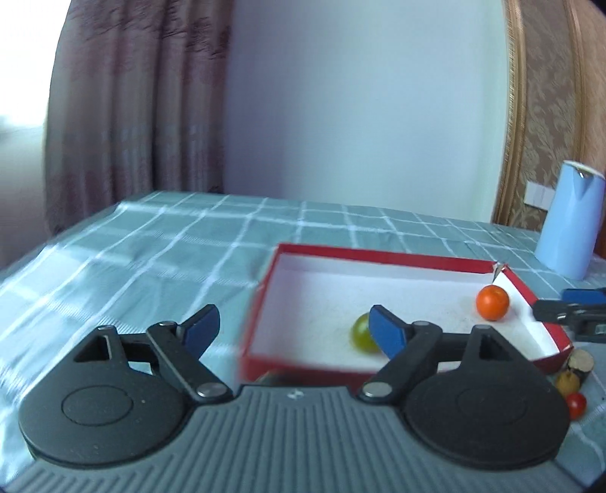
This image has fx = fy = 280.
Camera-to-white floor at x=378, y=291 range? 12.2 in
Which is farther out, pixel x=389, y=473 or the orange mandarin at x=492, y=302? the orange mandarin at x=492, y=302
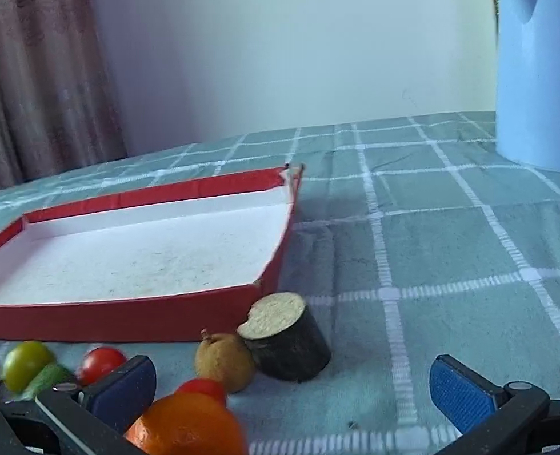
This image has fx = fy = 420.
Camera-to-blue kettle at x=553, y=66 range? 13.6 in
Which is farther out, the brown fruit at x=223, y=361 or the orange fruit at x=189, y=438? the brown fruit
